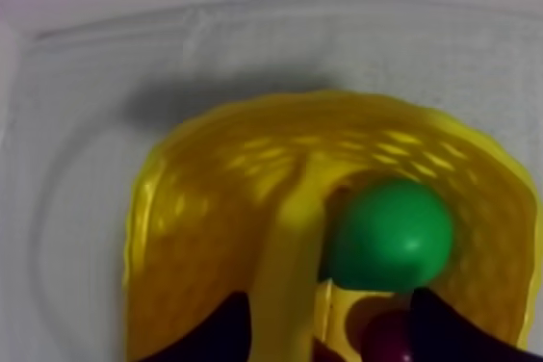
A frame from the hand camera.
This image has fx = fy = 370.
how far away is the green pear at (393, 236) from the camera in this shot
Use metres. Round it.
The green pear at (393, 236) sits about 0.20 metres away.
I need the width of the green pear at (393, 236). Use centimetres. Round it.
My estimate is 7 centimetres.
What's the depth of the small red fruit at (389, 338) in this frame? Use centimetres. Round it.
Somewhere near 22 centimetres.
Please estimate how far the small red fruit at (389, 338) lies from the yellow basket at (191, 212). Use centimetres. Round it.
That's roughly 14 centimetres.
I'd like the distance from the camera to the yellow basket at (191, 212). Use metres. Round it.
Roughly 0.20 metres.
